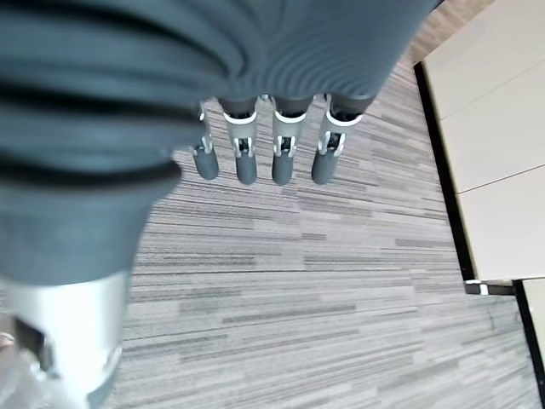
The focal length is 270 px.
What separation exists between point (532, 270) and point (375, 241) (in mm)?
458

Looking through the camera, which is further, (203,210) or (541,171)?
(541,171)

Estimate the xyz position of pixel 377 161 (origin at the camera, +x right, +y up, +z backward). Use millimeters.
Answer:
(393, 189, -899)

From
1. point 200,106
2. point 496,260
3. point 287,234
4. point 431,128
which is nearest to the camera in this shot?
point 200,106

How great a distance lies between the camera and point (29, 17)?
40 millimetres

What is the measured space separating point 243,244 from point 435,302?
66.9 centimetres

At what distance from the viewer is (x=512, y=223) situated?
827 mm

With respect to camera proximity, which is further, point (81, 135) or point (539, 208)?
point (539, 208)

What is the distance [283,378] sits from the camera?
1.880 feet

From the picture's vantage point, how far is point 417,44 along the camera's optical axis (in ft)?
3.655

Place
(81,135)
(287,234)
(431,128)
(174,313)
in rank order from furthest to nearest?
1. (431,128)
2. (287,234)
3. (174,313)
4. (81,135)

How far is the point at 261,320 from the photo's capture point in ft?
1.905

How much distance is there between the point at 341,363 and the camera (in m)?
0.647

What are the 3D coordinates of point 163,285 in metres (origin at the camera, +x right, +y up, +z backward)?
(-0.183, -0.129, -0.509)

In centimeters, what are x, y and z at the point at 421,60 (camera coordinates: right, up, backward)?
(69.7, 68.4, -116.4)

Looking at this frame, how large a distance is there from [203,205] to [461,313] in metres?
0.907

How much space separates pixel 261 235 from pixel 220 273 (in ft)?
0.434

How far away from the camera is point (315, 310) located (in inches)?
25.53

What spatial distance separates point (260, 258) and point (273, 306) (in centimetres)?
11.0

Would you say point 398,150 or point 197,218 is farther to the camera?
point 398,150

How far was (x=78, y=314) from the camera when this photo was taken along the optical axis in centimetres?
6.1

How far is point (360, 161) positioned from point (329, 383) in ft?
2.076

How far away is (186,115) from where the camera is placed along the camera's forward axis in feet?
0.198
